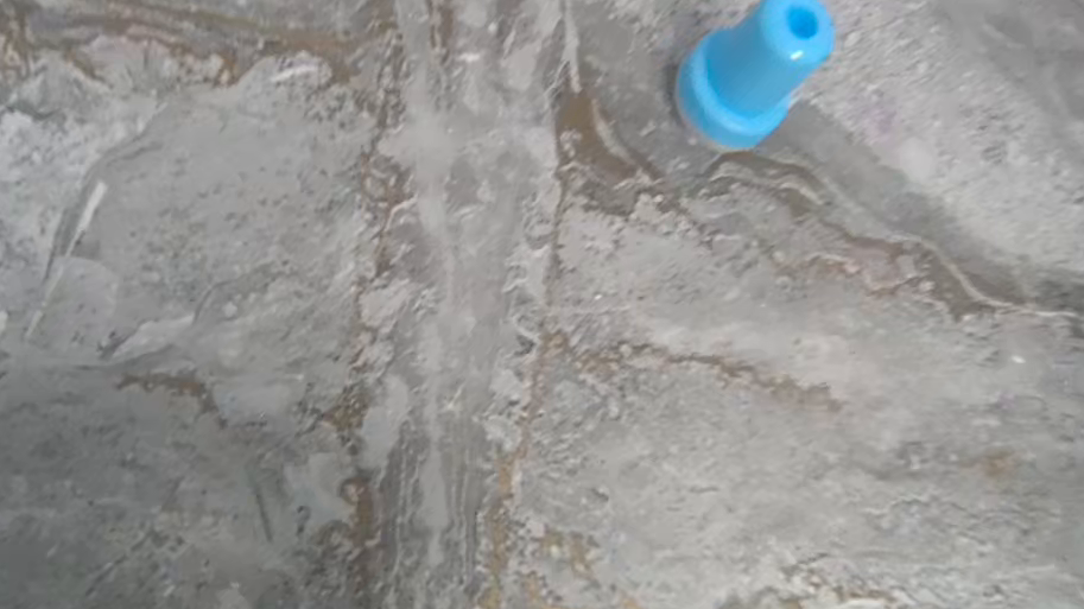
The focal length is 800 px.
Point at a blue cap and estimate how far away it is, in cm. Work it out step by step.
Location: (743, 74)
Edge pixels: (722, 30), (791, 99)
Size in pixels = sqrt((791 - 722)**2 + (99 - 30)**2) = 98 px
True size ~ 2.0 cm
Distance = focal length * true size / size in pixels = 800 * 2.0 / 98 = 16.3 cm
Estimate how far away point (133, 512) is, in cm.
13.9
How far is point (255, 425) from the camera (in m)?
0.15
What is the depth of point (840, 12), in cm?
20.7
